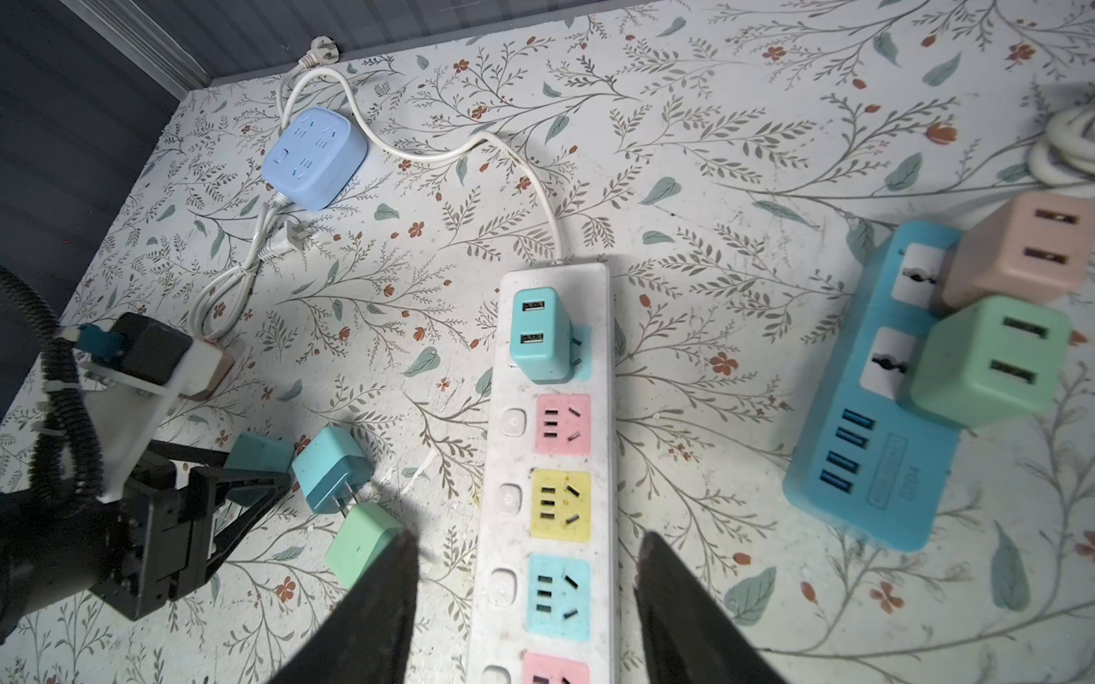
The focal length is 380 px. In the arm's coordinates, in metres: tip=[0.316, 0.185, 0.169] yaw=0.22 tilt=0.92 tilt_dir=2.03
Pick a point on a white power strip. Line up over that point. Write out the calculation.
White power strip: at (542, 614)
Where the gripper would land: (592, 530)
Offset right in the image ~ -0.029 m
Offset up in the image ~ -0.038 m
Image right, in the arm's axes = (cos(yaw), sin(yaw)) = (cos(0.22), sin(0.22)) = (0.976, 0.218)
Image up, in the arm's axes = (-sin(yaw), cos(yaw)) = (-0.218, 0.976)
Move = offset right * image right + offset up * image up = -0.029 * (0.976, 0.218) + (-0.038) * (-0.218, 0.976) = (-0.020, -0.043) m
New position = tip + move = (0.316, 0.185) + (-0.020, -0.043) = (0.296, 0.142) m
Length of the move = sqrt((-0.020)**2 + (-0.043)**2) = 0.047 m
Lined up to begin with (within 0.02 m)? 0.047 >= 0.02, so no
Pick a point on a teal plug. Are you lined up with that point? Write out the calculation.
Teal plug: at (542, 333)
Where the gripper would land: (592, 530)
Offset right in the image ~ -0.014 m
Offset up in the image ~ 0.090 m
Image right, in the arm's axes = (cos(yaw), sin(yaw)) = (cos(0.22), sin(0.22)) = (0.976, 0.218)
Image up, in the arm's axes = (-sin(yaw), cos(yaw)) = (-0.218, 0.976)
Move = offset right * image right + offset up * image up = -0.014 * (0.976, 0.218) + 0.090 * (-0.218, 0.976) = (-0.033, 0.085) m
New position = tip + move = (0.316, 0.185) + (-0.033, 0.085) = (0.283, 0.270) m
Length of the move = sqrt((-0.033)**2 + 0.085**2) = 0.091 m
Lined up (within 0.02 m)? 0.091 >= 0.02, so no
